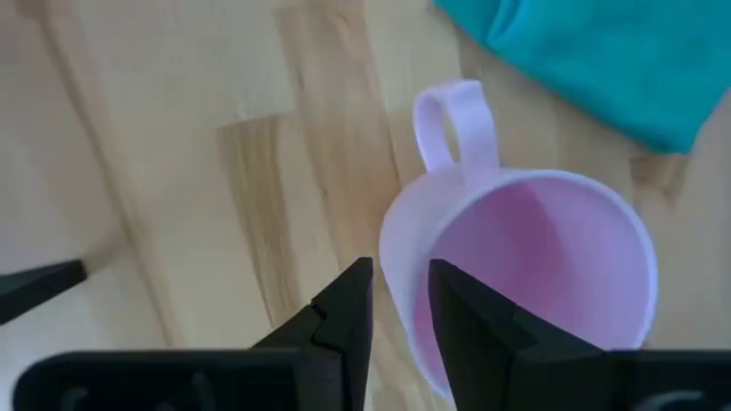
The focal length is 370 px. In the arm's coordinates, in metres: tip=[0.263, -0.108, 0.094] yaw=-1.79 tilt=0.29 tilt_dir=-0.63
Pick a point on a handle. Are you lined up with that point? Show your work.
Handle: at (455, 97)
Where the gripper would land: (366, 227)
Error right in the picture ~ 0.024 m
Error up in the picture ~ 0.055 m
Picture right, in the arm's axes = (cos(yaw), sin(yaw)) = (cos(-1.79), sin(-1.79)) = (-0.217, -0.976)
Picture up, in the arm's axes = (-sin(yaw), cos(yaw)) = (0.976, -0.217)
Move = error right * picture right + error up * picture up = 0.024 * (-0.217, -0.976) + 0.055 * (0.976, -0.217) = (0.048, -0.035) m
New position = tip + move = (0.263, -0.108) + (0.048, -0.035) = (0.311, -0.143) m
Length of the move = sqrt(0.048**2 + (-0.035)**2) = 0.059 m
Lined up (within 0.02 m)? 0.059 >= 0.02, so no
